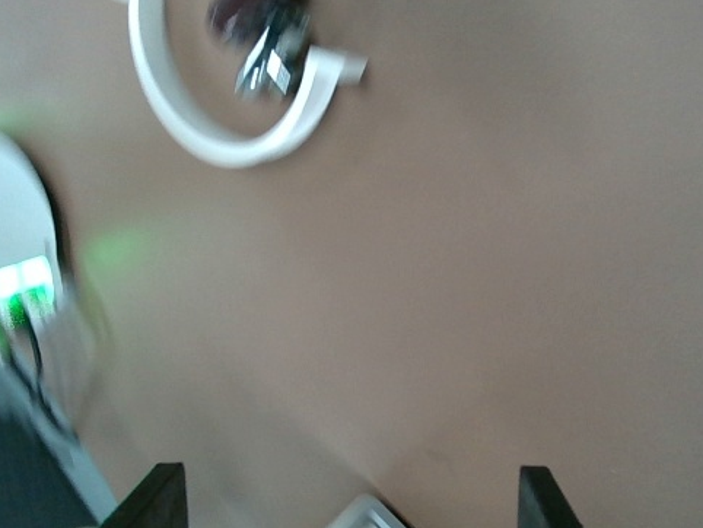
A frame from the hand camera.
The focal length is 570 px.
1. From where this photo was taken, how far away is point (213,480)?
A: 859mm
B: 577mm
B
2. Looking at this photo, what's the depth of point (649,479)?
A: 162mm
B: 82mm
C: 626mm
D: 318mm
D
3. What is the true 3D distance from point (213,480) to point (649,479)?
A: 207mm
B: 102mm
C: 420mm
C
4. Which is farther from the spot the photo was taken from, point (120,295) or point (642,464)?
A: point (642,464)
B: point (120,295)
B
